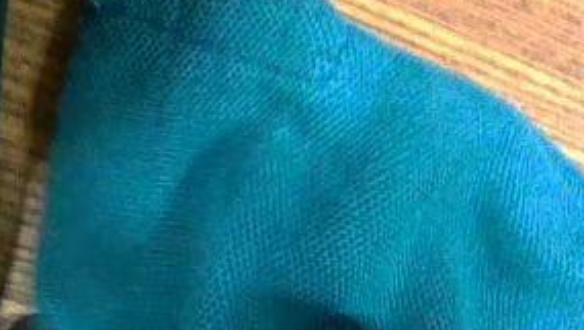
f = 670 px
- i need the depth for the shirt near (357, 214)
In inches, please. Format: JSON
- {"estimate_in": 4.2}
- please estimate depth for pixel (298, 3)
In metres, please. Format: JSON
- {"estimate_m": 0.108}
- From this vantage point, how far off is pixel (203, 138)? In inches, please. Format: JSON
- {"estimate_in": 4.0}
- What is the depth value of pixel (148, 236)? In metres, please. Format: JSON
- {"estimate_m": 0.099}
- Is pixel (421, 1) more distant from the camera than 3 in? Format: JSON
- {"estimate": true}
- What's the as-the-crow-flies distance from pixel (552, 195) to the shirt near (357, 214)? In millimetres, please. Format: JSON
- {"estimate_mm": 40}
